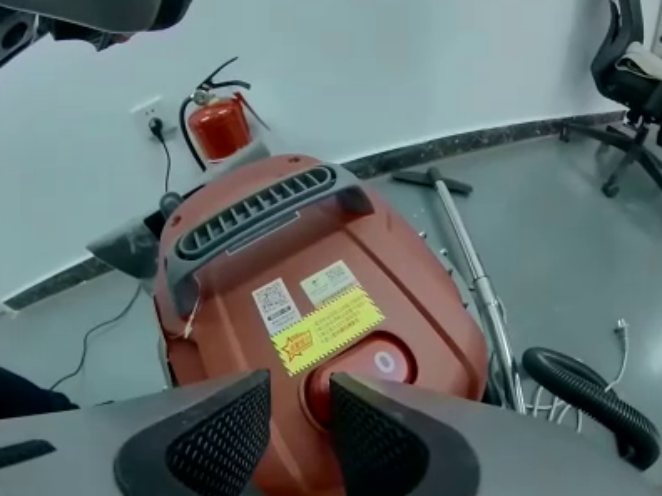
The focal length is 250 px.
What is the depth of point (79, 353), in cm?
66.0
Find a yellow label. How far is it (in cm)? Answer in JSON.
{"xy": [346, 318], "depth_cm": 13.0}
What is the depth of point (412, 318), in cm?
12.5
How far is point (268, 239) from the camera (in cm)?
15.4
